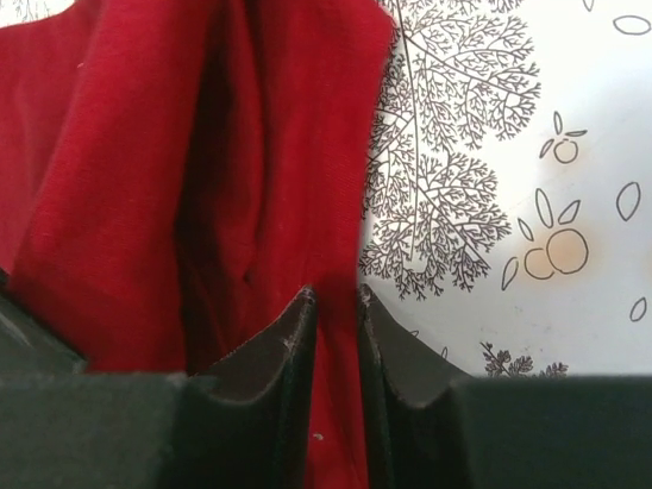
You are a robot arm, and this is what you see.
Query: Which is closer to where the photo was taken from, the point at (x=333, y=382) or the point at (x=150, y=49)?
Result: the point at (x=150, y=49)
Query: Say the depth of the point at (x=226, y=276). [m]
Result: 0.170 m
Query: What distance is there between the point at (x=150, y=49) and the point at (x=333, y=382)? [m]
Result: 0.114 m
Query: the depth at the point at (x=484, y=57)? [m]
Result: 0.118 m
Query: What's the distance to the point at (x=396, y=231) from the camera position? [m]
Result: 0.142 m
Query: How far is the point at (x=42, y=280) from me, looking through this camera? [m]
Result: 0.104 m
Query: Say the depth of the point at (x=638, y=307). [m]
Result: 0.106 m
